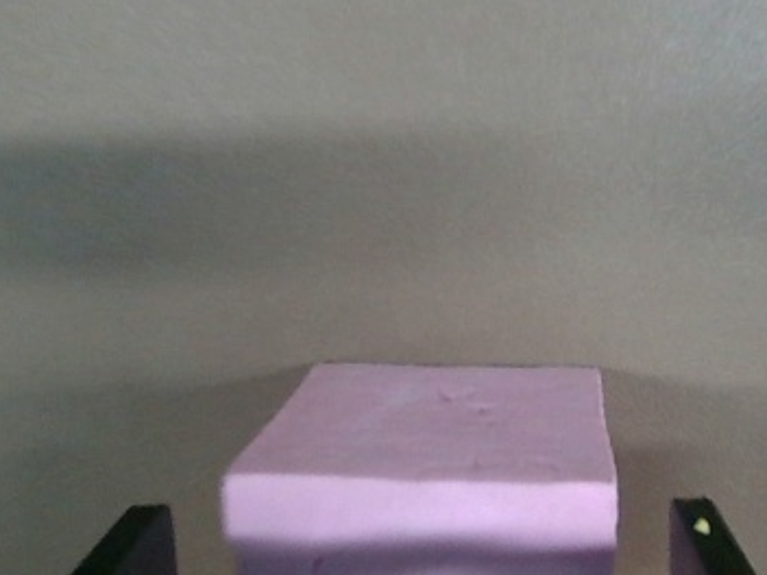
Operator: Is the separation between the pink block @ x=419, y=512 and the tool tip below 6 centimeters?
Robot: Yes.
